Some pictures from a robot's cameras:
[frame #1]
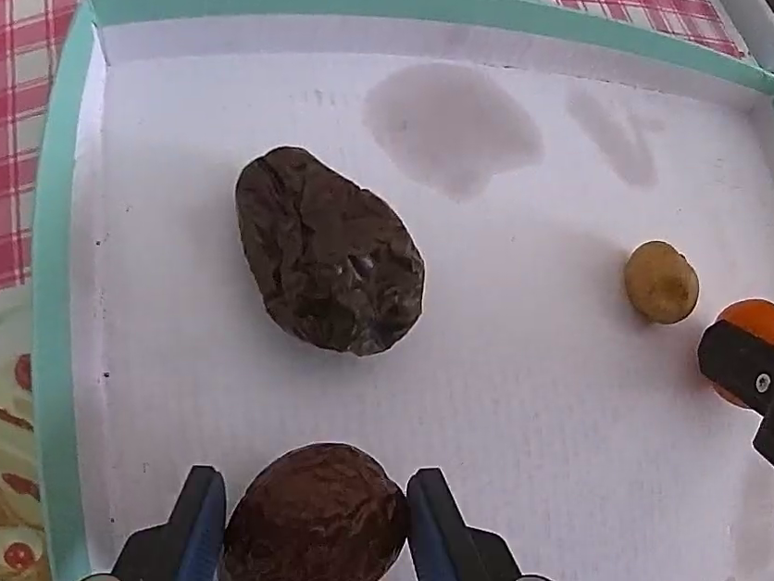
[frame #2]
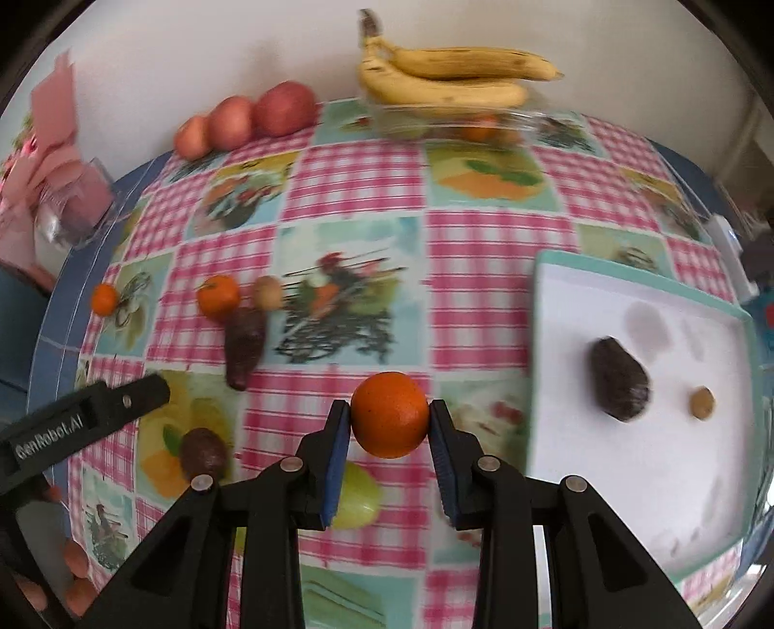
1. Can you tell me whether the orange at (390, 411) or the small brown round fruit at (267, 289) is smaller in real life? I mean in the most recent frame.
small brown round fruit
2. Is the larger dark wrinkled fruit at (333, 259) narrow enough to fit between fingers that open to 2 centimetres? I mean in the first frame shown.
No.
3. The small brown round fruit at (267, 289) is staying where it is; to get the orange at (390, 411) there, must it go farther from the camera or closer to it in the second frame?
farther
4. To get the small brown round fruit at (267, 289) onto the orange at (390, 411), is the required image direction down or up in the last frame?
down
